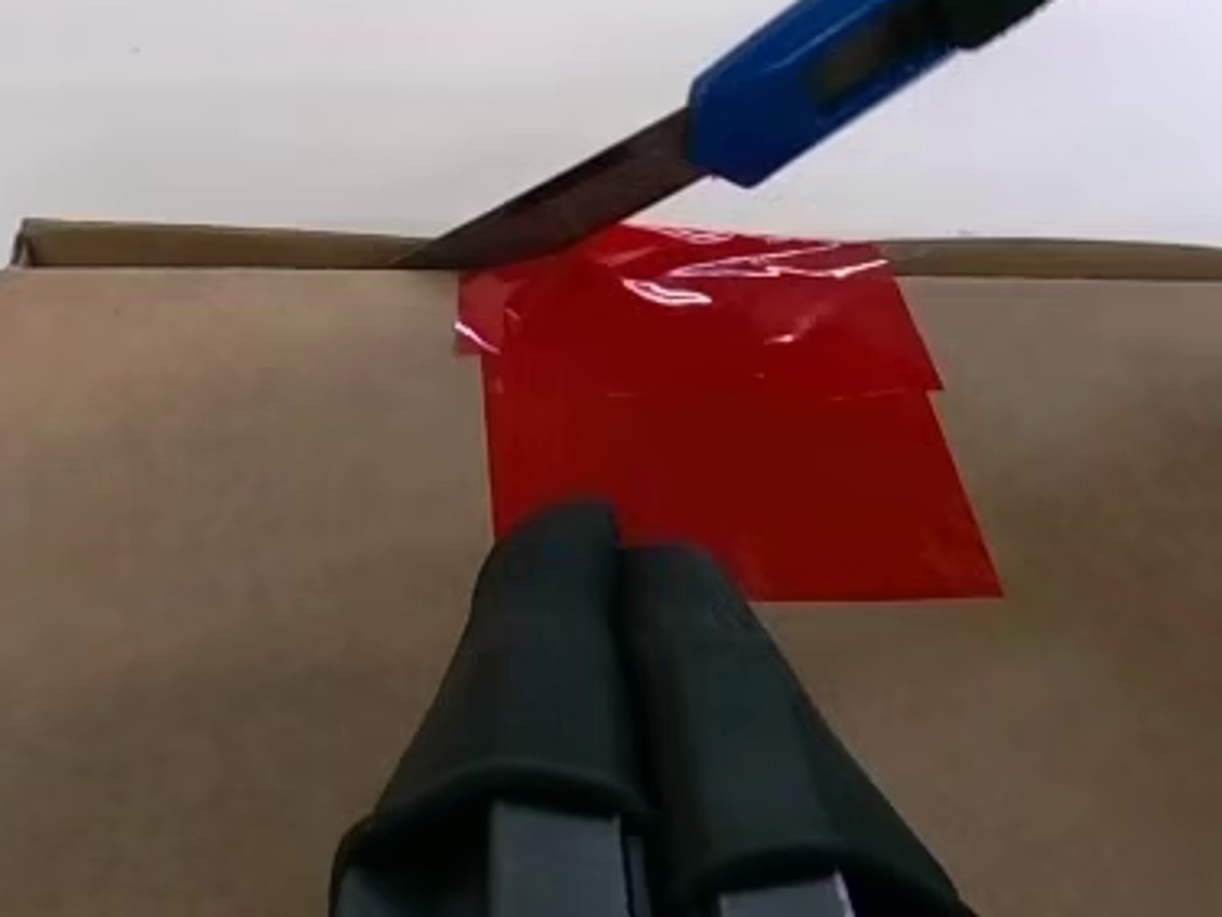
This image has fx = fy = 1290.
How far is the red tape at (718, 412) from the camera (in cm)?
14.0
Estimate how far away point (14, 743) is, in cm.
10.7
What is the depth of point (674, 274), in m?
0.149
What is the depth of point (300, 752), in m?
0.108
